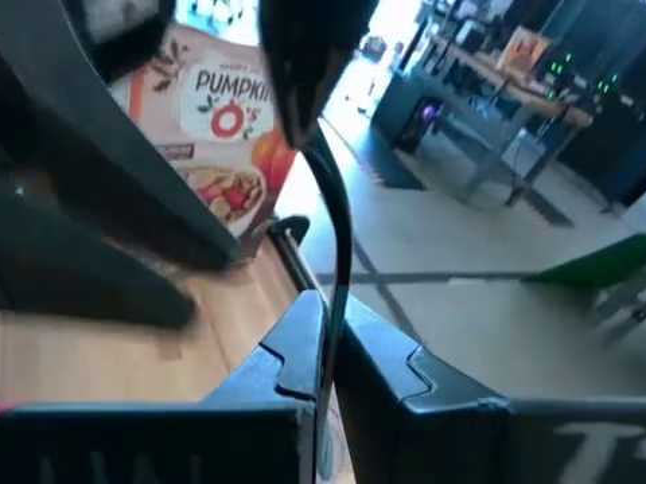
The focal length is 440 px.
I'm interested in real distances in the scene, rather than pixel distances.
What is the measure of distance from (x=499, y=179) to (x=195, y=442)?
4277mm

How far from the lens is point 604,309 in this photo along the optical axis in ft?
9.466

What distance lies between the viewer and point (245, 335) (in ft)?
1.721

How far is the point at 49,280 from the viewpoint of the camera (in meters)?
0.066

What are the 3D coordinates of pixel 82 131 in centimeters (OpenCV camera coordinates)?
(-4.4, -2.0, 7.6)

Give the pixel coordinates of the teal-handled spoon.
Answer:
(341,261)

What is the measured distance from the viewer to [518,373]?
6.979ft

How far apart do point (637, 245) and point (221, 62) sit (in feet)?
8.934

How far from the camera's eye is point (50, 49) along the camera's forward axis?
0.260ft

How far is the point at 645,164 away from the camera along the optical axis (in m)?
4.692

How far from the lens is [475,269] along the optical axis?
273.6cm

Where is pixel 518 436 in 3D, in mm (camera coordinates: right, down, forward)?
(16, 16, 37)

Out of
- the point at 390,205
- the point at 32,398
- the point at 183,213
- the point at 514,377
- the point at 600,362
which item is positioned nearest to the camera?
the point at 183,213

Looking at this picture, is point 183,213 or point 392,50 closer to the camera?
point 183,213

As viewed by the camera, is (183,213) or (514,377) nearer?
(183,213)

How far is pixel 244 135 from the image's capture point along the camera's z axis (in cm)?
48.0

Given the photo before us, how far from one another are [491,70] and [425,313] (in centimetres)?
189.1

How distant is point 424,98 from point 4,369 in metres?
3.684
